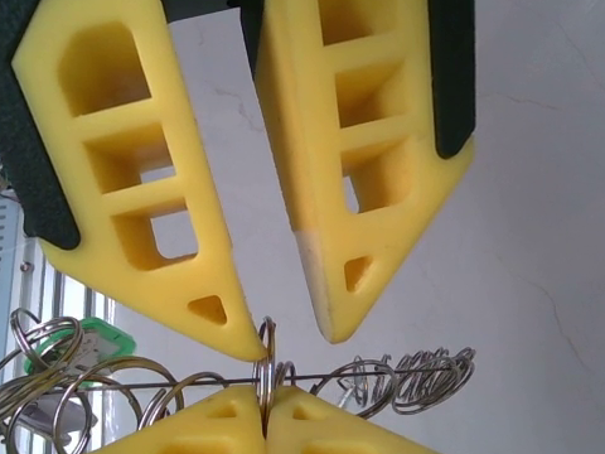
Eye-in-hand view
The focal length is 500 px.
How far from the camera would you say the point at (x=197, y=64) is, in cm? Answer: 54.8 cm
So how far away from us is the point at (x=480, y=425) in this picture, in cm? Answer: 42.8 cm
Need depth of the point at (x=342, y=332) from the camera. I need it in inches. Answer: 3.4 in
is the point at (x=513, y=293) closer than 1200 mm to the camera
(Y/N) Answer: Y
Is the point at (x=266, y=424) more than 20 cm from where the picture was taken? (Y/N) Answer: N
